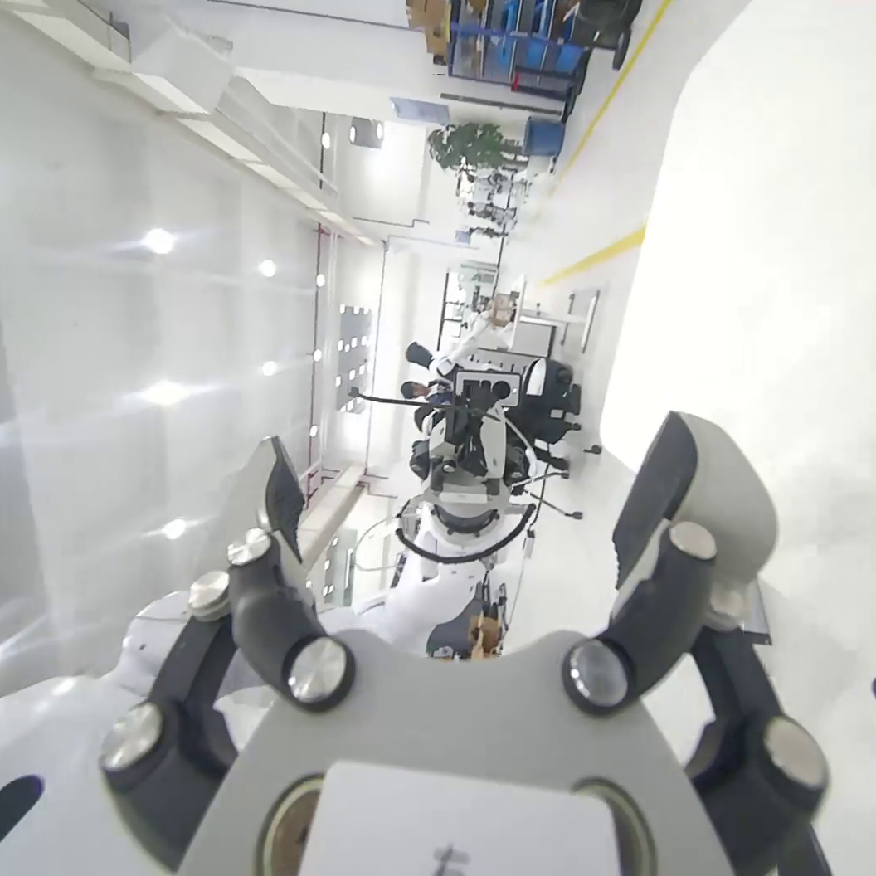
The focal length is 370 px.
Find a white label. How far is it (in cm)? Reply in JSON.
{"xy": [378, 820], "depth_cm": 4.3}
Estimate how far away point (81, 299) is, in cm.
372.8
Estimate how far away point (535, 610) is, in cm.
322.5
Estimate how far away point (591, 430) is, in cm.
255.6
